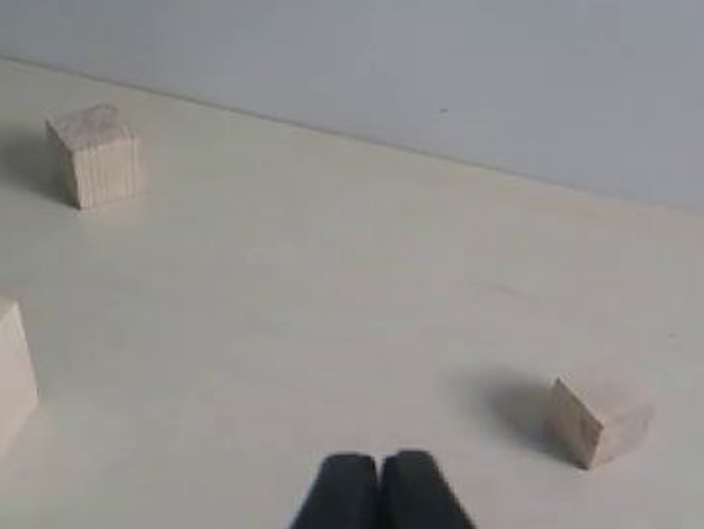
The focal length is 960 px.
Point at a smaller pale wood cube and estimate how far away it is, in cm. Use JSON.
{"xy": [94, 143], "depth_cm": 66.9}
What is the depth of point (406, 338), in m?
0.61
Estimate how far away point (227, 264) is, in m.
0.66
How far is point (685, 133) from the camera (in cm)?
69.5
